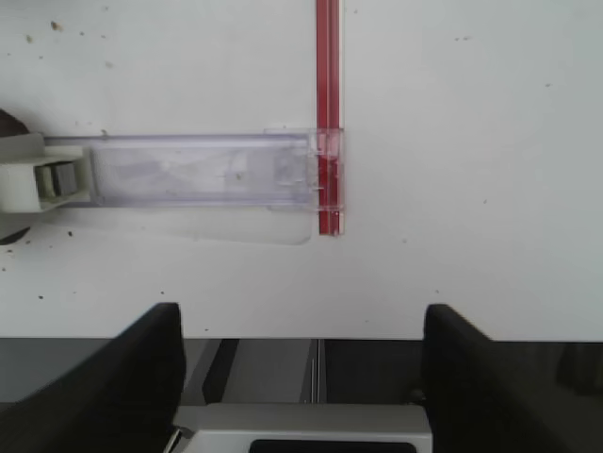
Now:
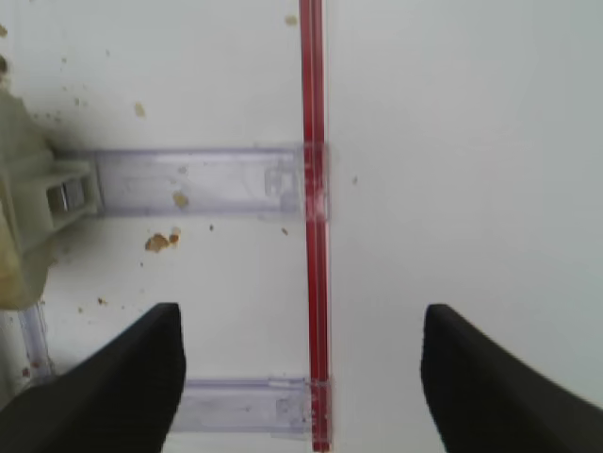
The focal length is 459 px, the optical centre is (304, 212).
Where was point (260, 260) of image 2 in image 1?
out of view
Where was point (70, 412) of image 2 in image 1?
on the gripper
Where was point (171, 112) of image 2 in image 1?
out of view
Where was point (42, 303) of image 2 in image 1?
out of view
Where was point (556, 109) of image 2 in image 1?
out of view
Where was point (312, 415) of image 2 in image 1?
[319, 188]
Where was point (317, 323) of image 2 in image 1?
[326, 53]
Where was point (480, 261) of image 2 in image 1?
out of view
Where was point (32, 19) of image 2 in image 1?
out of view
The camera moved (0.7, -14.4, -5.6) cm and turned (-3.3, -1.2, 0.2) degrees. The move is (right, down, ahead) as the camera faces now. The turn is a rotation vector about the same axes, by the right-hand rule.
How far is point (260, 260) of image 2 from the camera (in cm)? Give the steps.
In image 1: out of view, so can't triangulate
Depth by eye ≈ 24.7 cm
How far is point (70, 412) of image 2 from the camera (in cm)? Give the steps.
In image 1: it moves with the camera, so can't triangulate
Depth by eye ≈ 7.1 cm
